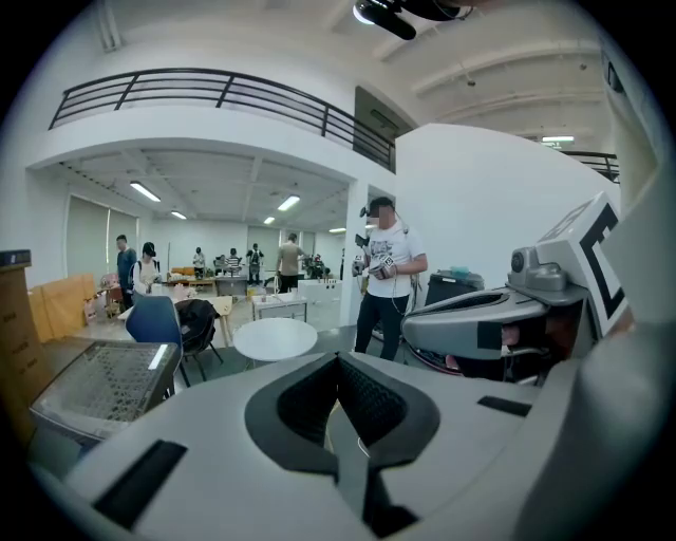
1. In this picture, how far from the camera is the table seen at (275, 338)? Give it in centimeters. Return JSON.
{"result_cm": 92}
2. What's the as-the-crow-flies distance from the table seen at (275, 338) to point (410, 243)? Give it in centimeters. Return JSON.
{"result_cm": 119}
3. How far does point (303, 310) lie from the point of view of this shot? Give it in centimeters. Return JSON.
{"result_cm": 225}
